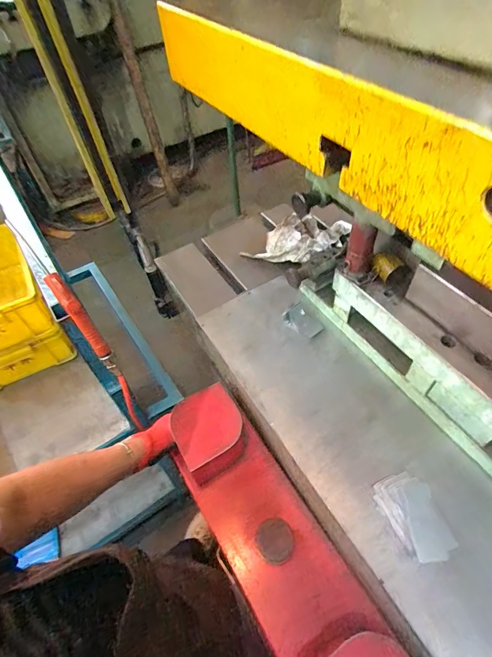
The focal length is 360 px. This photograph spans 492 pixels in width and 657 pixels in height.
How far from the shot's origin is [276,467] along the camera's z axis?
651 millimetres

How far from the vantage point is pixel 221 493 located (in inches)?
24.90

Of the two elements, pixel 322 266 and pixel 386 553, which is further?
pixel 322 266

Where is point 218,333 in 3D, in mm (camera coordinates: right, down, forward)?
(-57, 11, 747)

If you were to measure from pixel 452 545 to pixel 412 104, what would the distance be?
0.48m

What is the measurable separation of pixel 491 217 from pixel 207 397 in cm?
50.9

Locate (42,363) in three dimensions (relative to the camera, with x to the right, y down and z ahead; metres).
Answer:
(-0.531, 0.092, 0.950)

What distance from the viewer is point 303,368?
2.189ft

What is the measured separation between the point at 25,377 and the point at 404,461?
90.6cm

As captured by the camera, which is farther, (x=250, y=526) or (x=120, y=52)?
(x=120, y=52)

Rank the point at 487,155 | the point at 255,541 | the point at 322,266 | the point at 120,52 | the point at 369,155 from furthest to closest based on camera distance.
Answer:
the point at 120,52 > the point at 322,266 > the point at 255,541 > the point at 369,155 > the point at 487,155

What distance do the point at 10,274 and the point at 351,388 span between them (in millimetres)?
947

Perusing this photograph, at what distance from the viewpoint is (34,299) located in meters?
0.81

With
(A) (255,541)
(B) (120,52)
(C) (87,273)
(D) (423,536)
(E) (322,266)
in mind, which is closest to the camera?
(D) (423,536)

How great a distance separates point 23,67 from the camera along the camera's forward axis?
1.75 metres

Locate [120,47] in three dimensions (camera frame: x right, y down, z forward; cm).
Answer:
(-78.0, -174.4, 226.4)

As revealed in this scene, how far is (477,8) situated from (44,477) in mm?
589

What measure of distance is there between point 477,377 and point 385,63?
40.4 cm

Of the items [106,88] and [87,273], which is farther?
[106,88]

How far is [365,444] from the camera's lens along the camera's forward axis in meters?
0.58

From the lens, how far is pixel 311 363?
2.203ft

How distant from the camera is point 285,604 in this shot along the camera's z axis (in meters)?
0.54

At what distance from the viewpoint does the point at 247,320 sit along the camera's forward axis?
0.75 m
